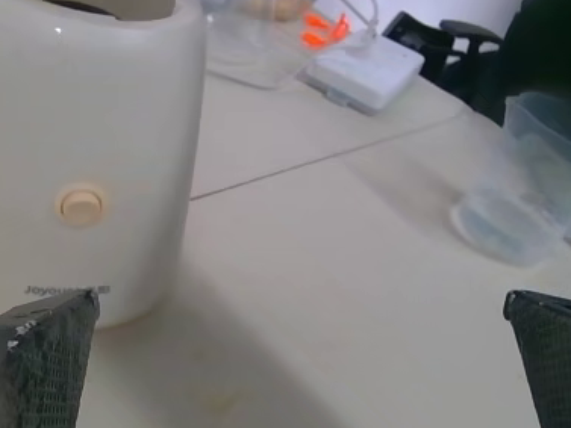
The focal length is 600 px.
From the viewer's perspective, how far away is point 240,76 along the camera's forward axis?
0.573m

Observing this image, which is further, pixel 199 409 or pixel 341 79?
pixel 341 79

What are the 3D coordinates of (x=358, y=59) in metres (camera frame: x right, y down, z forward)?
(0.076, -0.163, 0.653)

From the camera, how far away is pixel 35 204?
232 millimetres

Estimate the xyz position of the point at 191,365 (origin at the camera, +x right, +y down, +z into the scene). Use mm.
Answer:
(-46, 74, 284)

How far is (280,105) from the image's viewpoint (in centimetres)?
56.1

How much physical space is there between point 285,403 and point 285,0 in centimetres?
56.3

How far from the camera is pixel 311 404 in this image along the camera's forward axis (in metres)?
0.292

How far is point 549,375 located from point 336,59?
573 millimetres

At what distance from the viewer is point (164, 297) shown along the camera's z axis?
31.5 centimetres

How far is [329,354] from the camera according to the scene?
323 mm

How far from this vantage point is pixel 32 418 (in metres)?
0.067

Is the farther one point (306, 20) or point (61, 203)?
point (306, 20)

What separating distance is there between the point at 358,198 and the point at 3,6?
0.315m

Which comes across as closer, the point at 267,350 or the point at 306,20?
the point at 267,350

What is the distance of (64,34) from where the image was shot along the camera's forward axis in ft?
0.671

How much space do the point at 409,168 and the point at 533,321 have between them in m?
0.465
